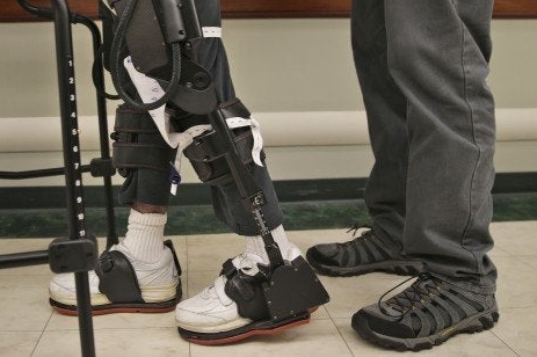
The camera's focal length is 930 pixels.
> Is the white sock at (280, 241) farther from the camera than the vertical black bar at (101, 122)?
No
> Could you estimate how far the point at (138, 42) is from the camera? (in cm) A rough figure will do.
172
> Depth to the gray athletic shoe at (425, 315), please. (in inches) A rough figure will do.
73
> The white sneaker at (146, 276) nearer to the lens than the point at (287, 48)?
Yes
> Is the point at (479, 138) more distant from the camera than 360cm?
No
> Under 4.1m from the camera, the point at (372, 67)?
Yes
